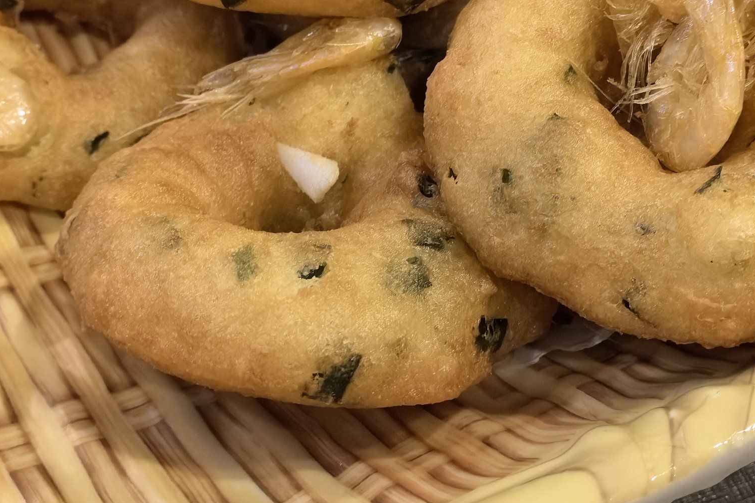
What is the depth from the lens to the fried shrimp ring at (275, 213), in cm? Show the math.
Edges: (81, 316), (423, 128)
Actual size parallel to the image plane ≈ 7.4 cm
Size in pixels = √((423 − 81)² + (316 − 128)²) = 390 px
Focal length ≈ 1070 px
Depth = focal length × actual size / size in pixels = 1070 × 7.4 / 390 = 20.3 cm
